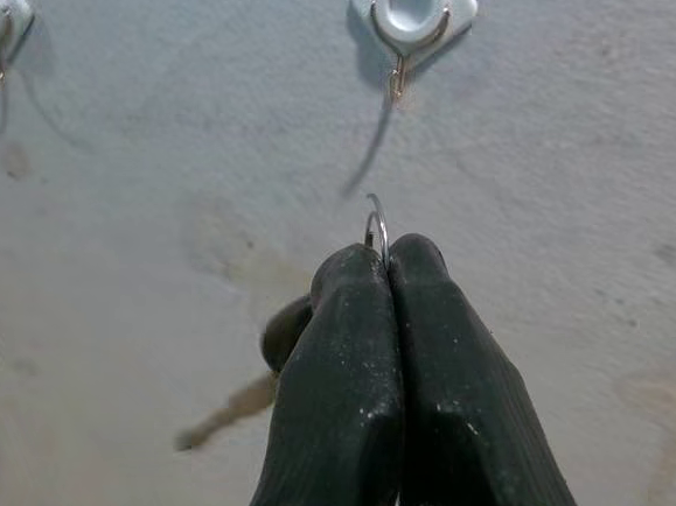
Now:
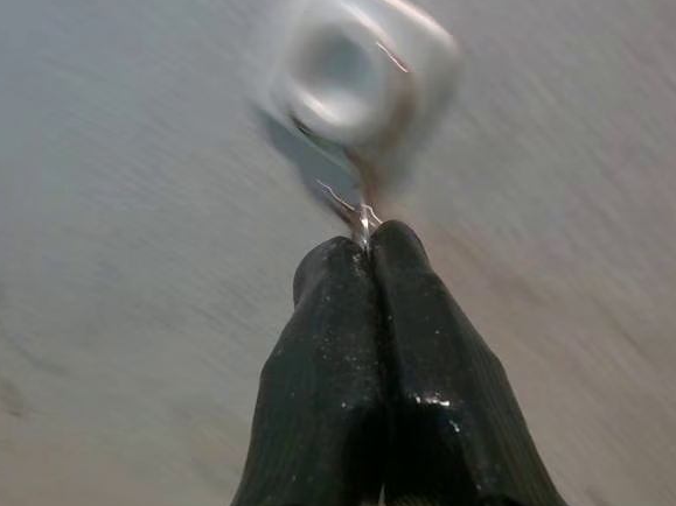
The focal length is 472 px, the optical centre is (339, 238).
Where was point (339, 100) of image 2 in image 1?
[404, 13]
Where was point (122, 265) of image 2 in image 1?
[186, 73]
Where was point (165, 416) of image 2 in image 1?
[175, 198]
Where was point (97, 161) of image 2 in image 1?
out of view
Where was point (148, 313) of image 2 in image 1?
[194, 115]
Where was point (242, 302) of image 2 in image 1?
[276, 124]
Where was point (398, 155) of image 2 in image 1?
[422, 58]
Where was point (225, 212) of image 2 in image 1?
[290, 59]
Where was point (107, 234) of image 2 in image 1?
[183, 47]
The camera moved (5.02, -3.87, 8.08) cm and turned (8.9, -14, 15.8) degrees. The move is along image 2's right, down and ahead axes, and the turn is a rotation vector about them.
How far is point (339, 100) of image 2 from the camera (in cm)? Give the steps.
Match in image 1: (404, 13)
Lens distortion: small
Without the rotation = (404, 13) rotated by (-8.9, 14, -15.8) degrees = (464, 64)
Shift in x = 464 - 339 = 125 px
Pixels from centre = 464 - 339 = 125 px
Depth = (focal length · move right - pixels from centre · move ahead) / shift = (472 · 5.02 - 125 · 8.08) / 125 = (2369.44 - 1010) / 125 = 1359.44 / 125 = 10.9 cm
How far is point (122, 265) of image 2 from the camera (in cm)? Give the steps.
Match in image 1: (186, 73)
Lens distortion: small
Without the rotation = (186, 73) rotated by (-8.9, 14, -15.8) degrees = (283, 186)
Shift in x = 283 - 122 = 161 px
Pixels from centre = 283 - 339 = -56 px
Depth = (focal length · move right - pixels from centre · move ahead) / shift = (472 · 5.02 - (-56) · 8.08) / 161 = (2369.44 - (-452.48)) / 161 = 2821.92 / 161 = 17.5 cm
